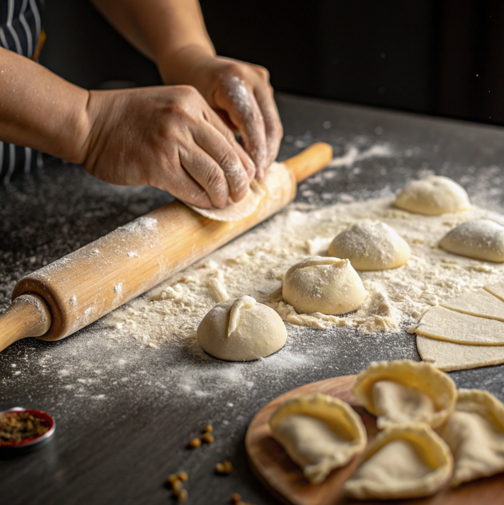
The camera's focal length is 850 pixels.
Quick one: depth of the round dough ball near [241, 330]? Give it in m.
About 0.632 m.
Quick one: depth of the flattened dough disc near [235, 207]? Give it in m.
About 0.786 m.
Quick one: depth of the uncooked dumpling near [402, 465]? Give it in m.
About 0.521 m.
How wide is the round dough ball near [241, 330], so I know how far to open the claw? Give it in m.
0.067 m or so.
What's the end-to-end length of the uncooked dumpling near [402, 465]? Give it in m.
Looks like 0.068 m.
